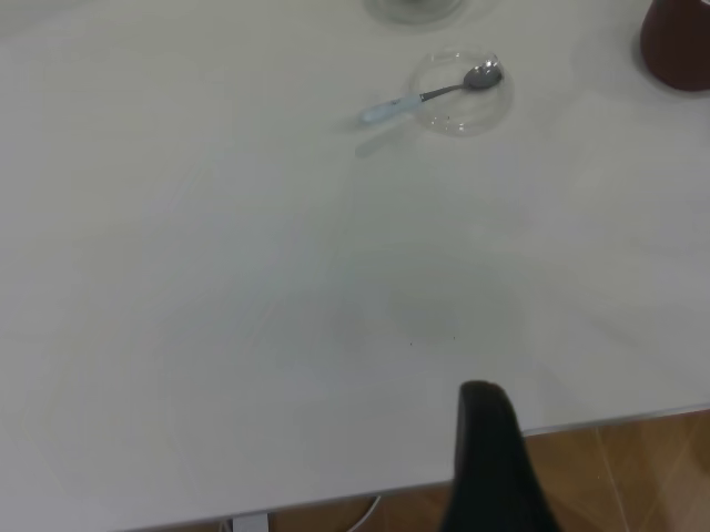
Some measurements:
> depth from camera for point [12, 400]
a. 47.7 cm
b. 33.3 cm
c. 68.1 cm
a
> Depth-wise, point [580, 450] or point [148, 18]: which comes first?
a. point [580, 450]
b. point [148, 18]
b
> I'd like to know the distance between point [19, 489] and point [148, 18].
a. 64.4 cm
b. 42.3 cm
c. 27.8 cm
b
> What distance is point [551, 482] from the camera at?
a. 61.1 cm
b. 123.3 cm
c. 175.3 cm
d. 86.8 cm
b
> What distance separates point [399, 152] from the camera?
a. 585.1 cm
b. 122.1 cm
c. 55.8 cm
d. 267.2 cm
c
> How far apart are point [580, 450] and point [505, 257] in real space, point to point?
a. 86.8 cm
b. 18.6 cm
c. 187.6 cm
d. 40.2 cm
a
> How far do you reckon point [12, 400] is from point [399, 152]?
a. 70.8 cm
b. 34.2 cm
b
